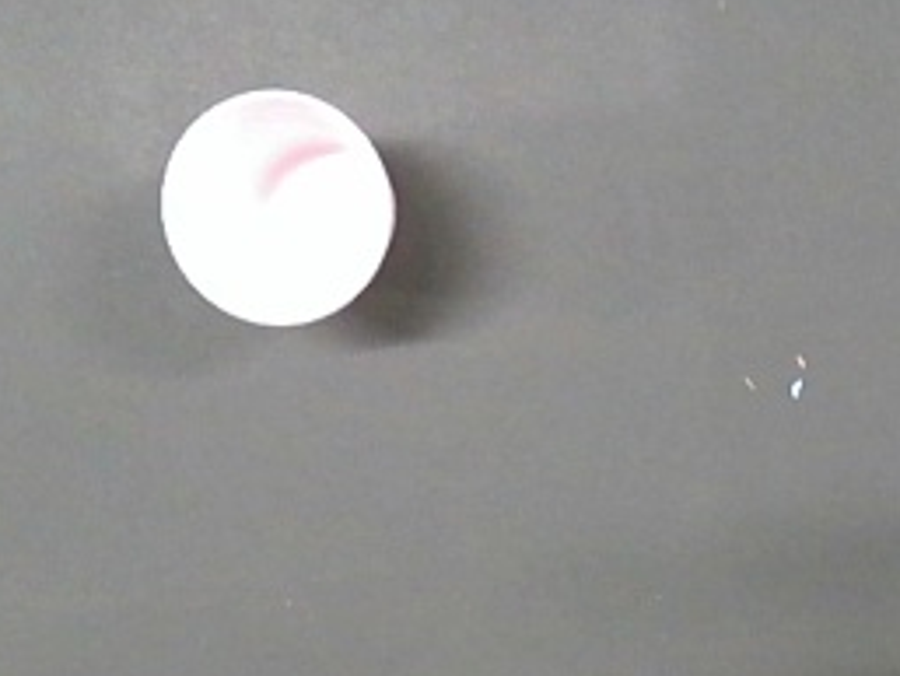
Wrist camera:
Quick check: is the pink cup too wide for fingers that open to 4.3 cm?
=> yep
Which way should someone move the pink cup so it appears centred left-to-right in the photo, with the camera unchanged?
=> right
